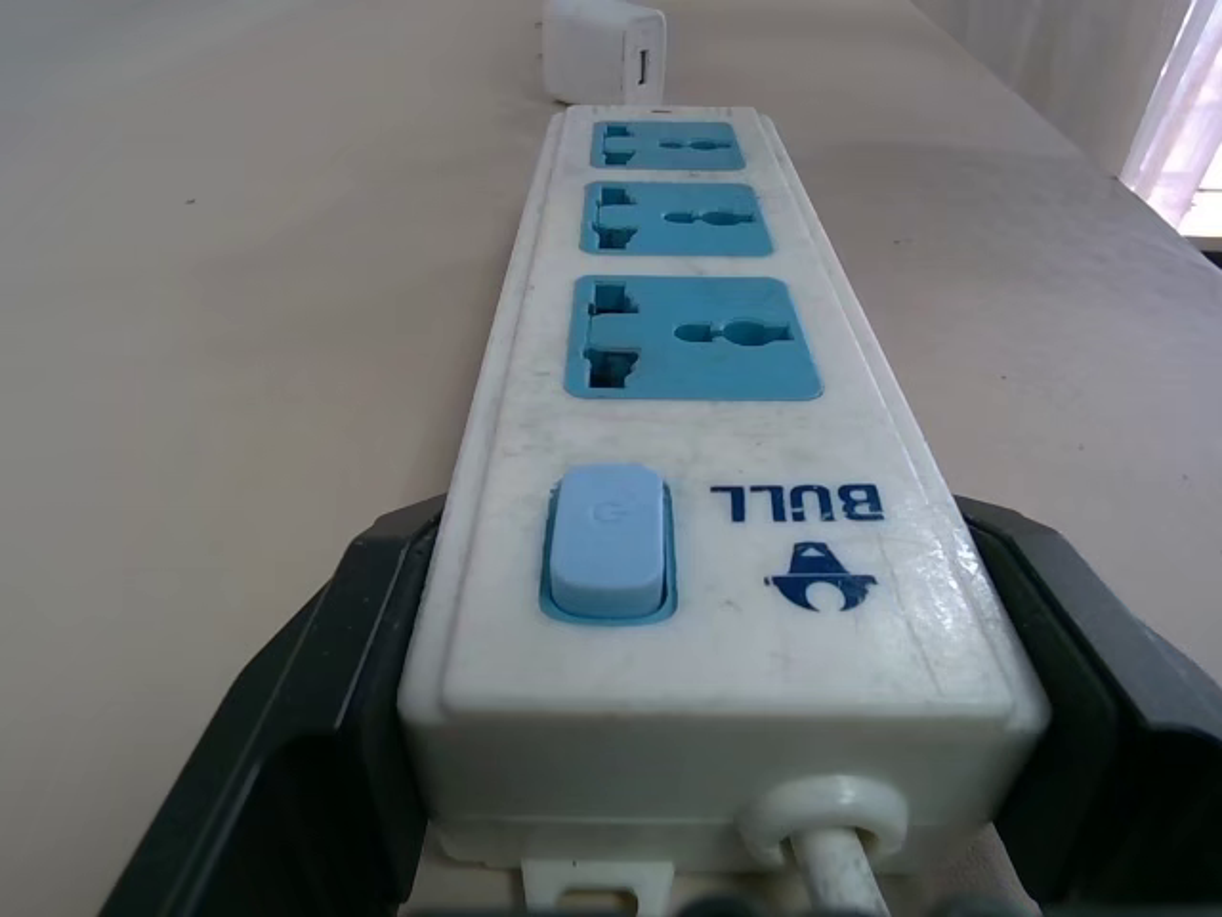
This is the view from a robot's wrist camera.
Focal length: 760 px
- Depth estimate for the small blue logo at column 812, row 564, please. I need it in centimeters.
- 7.3 cm
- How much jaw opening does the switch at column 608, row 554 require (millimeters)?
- 11 mm
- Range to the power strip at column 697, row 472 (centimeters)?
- 8.4 cm
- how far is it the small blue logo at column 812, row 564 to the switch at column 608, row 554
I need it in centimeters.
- 2.0 cm
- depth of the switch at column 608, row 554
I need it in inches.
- 2.8 in
